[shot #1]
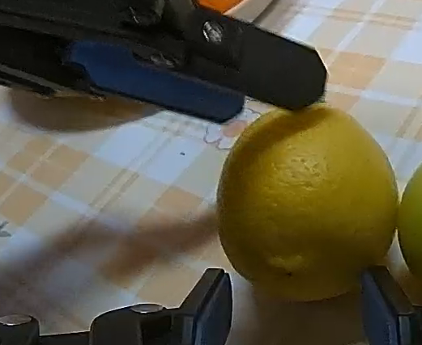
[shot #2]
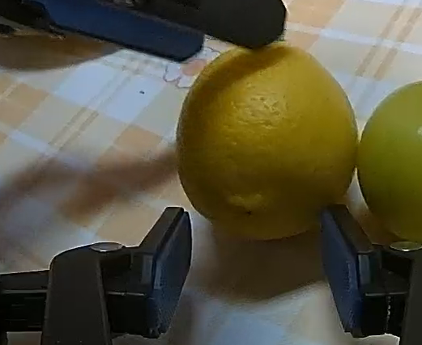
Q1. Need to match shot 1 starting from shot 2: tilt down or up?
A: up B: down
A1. A: up

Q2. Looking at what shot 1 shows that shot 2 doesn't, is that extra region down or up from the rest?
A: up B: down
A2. A: up

